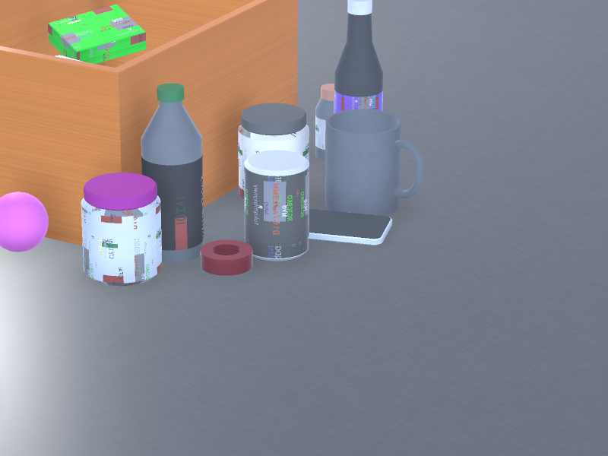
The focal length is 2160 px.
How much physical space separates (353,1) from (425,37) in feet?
2.12

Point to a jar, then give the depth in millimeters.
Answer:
(121, 229), 2356 millimeters

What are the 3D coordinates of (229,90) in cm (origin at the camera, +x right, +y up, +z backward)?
(-9.0, 16.6, -260.5)

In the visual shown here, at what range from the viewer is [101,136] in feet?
7.96

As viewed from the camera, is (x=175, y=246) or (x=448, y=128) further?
(x=448, y=128)

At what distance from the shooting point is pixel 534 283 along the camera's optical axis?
239.9 cm

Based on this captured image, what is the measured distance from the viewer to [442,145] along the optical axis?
280.6 centimetres

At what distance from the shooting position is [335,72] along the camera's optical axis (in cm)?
264.3

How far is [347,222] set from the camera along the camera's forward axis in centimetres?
254.1

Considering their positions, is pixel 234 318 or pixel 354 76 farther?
pixel 354 76

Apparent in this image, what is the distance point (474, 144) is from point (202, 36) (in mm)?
458

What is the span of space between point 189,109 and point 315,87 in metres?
0.52

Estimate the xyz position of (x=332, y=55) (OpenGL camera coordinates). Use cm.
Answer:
(4.2, 25.1, -315.3)

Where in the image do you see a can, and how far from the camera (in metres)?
(277,204), 2.424 metres

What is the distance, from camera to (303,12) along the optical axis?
11.002 ft

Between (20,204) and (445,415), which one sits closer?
(445,415)

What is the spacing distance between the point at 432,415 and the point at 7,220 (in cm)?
59.7

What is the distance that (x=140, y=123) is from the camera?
2444 millimetres

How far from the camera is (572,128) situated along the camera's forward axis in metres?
2.87
